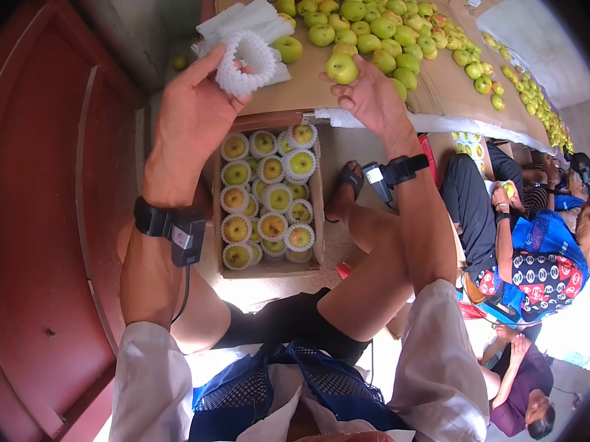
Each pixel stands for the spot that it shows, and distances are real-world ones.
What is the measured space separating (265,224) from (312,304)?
0.790 ft

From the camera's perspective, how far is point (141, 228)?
0.672 feet

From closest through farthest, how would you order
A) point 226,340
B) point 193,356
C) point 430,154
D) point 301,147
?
1. point 193,356
2. point 226,340
3. point 301,147
4. point 430,154

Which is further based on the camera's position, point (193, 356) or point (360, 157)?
point (360, 157)

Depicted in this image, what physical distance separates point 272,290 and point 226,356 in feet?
1.432

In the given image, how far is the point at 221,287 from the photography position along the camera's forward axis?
75.4 centimetres

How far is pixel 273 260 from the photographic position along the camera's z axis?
0.683 meters

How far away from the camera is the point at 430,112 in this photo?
449 mm

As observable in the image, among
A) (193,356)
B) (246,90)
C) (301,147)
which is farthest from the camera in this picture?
(301,147)

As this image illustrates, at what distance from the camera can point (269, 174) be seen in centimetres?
60.8

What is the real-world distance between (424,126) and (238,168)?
48.7cm

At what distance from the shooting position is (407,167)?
0.294 m

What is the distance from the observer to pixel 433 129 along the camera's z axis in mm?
454

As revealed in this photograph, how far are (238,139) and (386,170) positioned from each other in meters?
0.395

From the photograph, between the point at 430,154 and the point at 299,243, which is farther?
the point at 430,154

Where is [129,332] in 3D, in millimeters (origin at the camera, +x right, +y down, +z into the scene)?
(-211, 143, 206)

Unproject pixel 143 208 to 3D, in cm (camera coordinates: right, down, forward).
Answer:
(-15.9, -1.4, 20.0)

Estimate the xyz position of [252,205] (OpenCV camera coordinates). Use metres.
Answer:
(-0.119, -0.043, 0.628)

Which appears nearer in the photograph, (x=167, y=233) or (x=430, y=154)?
(x=167, y=233)

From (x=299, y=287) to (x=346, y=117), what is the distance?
0.608 metres

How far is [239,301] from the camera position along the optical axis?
29.78 inches

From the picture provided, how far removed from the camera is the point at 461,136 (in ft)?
2.310

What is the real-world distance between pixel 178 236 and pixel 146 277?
81 mm
